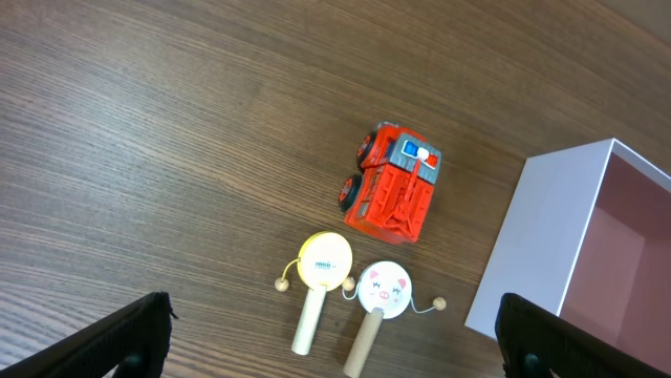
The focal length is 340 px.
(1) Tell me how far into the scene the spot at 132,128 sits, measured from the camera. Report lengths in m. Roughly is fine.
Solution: 0.27
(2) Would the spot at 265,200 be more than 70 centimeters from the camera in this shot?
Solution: no
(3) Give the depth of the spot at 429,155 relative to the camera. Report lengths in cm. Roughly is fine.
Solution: 26
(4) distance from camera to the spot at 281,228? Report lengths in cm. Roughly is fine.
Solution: 29
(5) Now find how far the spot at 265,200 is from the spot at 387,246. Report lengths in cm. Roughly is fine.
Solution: 12
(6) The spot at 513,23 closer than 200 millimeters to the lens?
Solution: no
